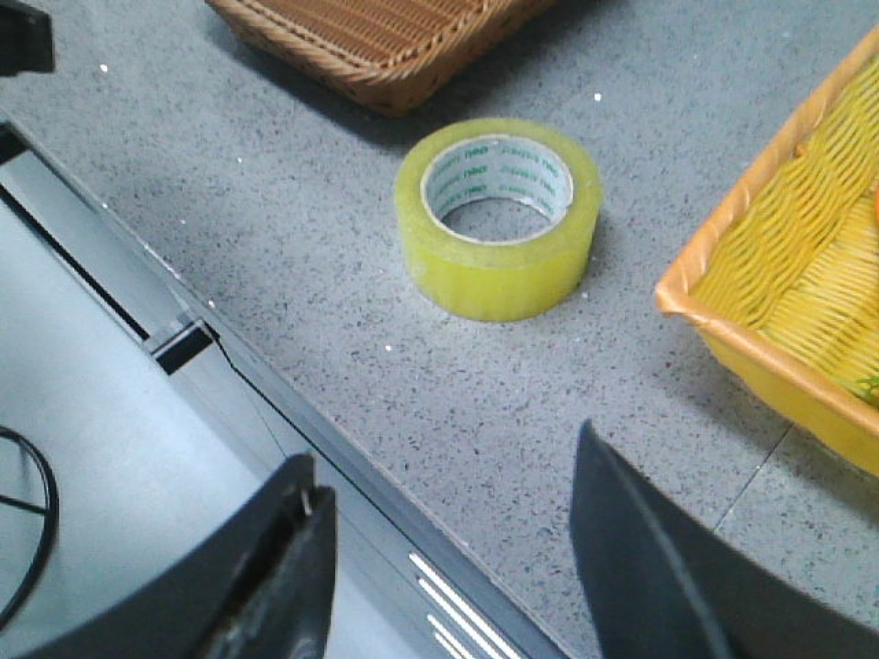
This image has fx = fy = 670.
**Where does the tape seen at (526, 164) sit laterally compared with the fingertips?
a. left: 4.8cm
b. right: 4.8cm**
b

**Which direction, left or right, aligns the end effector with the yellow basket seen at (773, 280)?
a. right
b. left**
a

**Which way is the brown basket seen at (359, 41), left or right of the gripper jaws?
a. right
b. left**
b

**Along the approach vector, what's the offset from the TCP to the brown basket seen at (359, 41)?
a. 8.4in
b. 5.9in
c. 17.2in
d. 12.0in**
c

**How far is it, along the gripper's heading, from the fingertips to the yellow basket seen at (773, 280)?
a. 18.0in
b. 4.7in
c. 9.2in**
c

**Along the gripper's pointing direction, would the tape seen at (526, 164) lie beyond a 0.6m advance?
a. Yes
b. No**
b

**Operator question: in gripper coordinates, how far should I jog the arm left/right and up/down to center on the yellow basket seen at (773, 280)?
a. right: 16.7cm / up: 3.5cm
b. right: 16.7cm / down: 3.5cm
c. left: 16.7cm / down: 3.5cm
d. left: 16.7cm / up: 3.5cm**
b

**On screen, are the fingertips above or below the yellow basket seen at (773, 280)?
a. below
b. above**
a

